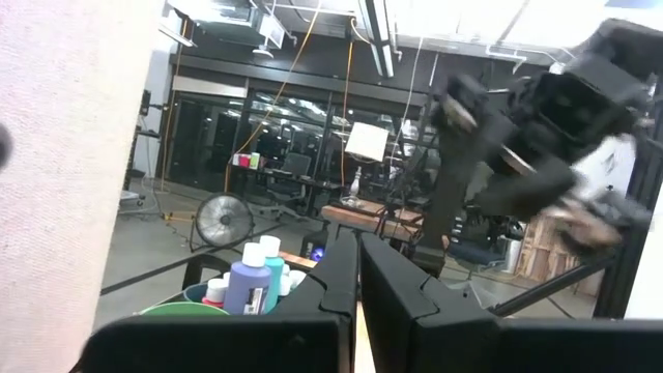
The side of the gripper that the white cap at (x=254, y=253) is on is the left.
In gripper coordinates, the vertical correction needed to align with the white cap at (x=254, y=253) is 16.0 cm down.
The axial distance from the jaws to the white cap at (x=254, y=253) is 26.7 cm.
